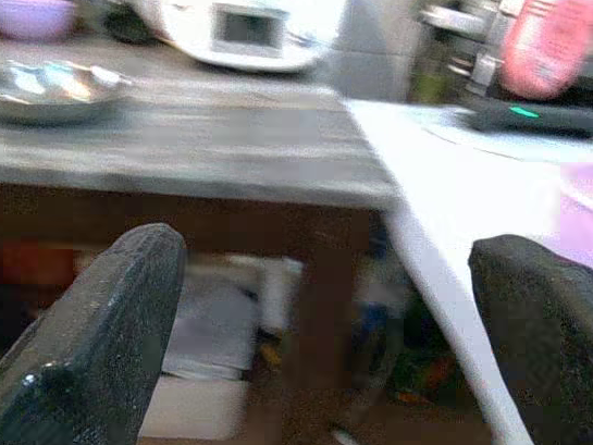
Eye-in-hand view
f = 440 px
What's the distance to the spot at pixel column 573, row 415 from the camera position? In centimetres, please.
7 cm
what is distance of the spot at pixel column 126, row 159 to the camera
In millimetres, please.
360 mm
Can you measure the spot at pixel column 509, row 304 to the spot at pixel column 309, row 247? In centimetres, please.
33 cm
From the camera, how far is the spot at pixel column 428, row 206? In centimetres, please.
35 cm
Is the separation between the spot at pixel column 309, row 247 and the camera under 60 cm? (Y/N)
Y
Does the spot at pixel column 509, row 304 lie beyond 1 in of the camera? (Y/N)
Y
